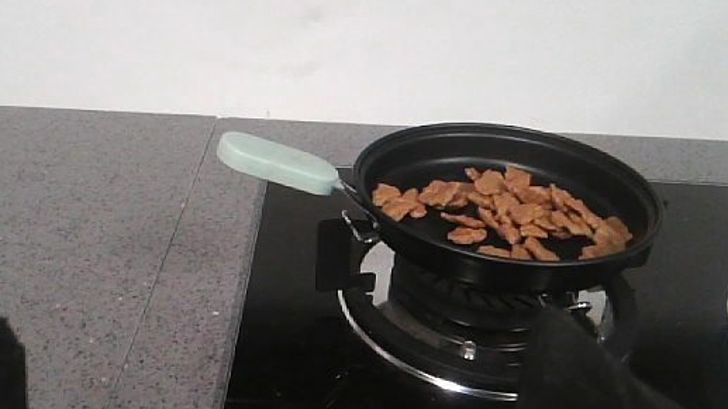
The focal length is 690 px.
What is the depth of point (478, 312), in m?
0.380
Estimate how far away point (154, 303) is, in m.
0.435
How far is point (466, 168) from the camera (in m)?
0.447
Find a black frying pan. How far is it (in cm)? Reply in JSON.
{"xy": [416, 155], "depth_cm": 45.2}
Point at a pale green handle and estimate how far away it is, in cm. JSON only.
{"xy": [285, 165], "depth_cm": 34.8}
